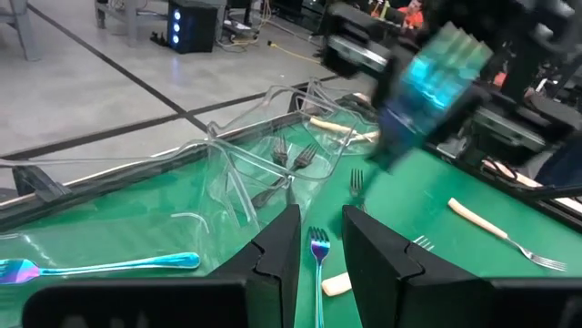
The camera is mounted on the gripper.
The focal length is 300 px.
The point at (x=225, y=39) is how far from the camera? The point at (x=225, y=39) sits about 370.1 centimetres away.
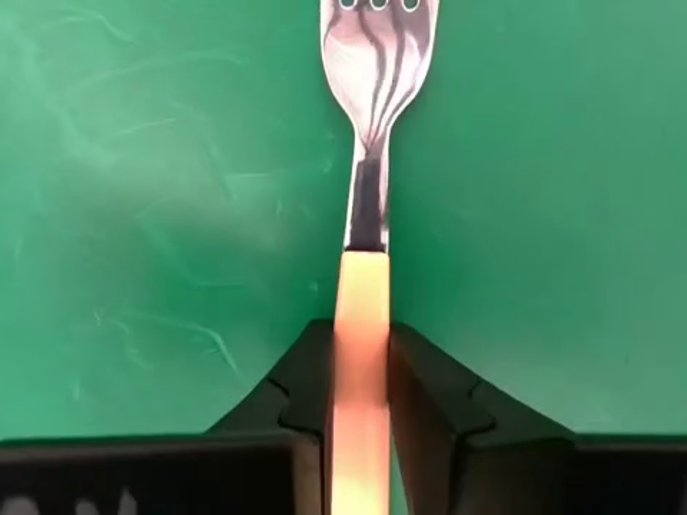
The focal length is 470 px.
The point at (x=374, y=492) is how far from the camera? The point at (x=374, y=492) sits about 9.0 centimetres away.
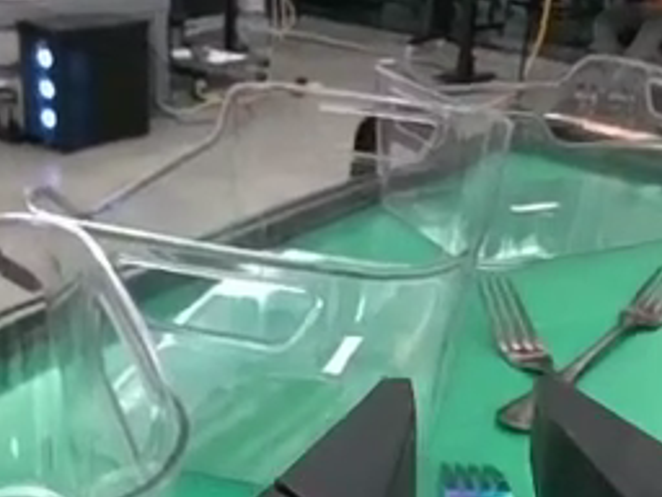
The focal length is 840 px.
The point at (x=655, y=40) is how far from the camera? The point at (x=655, y=40) sits about 393.0 centimetres away.
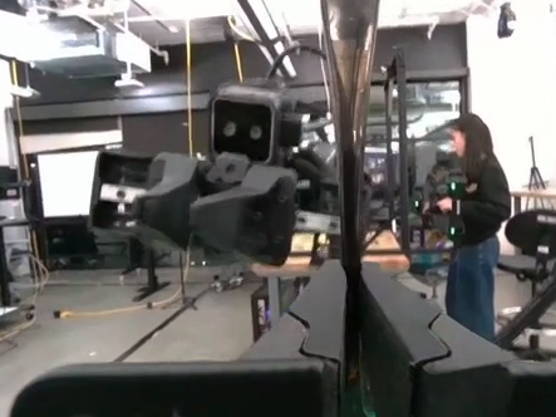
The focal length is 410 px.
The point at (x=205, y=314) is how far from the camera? The point at (x=205, y=314) sits about 364.2 centimetres away.
